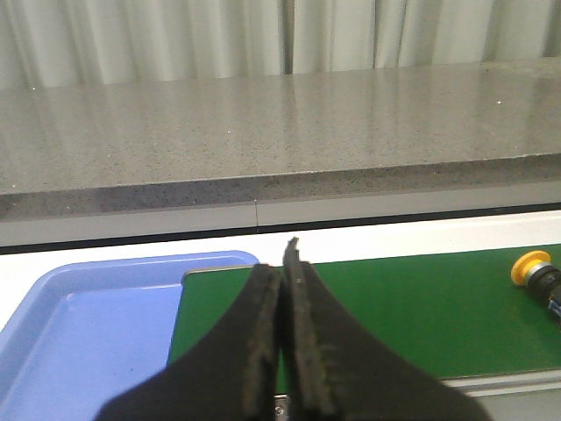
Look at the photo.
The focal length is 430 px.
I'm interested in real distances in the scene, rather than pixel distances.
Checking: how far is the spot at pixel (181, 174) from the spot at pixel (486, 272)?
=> 39.7 centimetres
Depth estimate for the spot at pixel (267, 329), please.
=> 8.6 centimetres
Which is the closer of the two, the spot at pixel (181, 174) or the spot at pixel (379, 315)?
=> The spot at pixel (379, 315)
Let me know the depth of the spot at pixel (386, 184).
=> 60.4 centimetres
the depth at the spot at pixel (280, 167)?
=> 61.2 centimetres
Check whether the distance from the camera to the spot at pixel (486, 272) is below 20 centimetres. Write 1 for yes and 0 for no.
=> 0
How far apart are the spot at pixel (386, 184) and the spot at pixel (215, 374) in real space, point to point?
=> 56.1 centimetres
